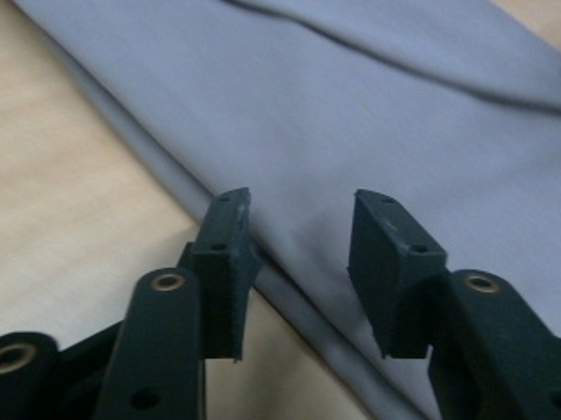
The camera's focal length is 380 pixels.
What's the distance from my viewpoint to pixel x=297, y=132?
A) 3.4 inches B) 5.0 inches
B) 5.0 inches
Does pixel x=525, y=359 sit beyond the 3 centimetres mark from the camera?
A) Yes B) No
A) Yes
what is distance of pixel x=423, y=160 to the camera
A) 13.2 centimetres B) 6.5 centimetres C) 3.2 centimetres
A) 13.2 centimetres
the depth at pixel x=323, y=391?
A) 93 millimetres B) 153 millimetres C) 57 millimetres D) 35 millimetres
A) 93 millimetres
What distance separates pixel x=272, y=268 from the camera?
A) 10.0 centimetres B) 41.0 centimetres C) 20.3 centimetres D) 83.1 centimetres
A) 10.0 centimetres
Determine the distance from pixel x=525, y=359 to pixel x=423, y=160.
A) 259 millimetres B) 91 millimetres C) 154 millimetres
B) 91 millimetres
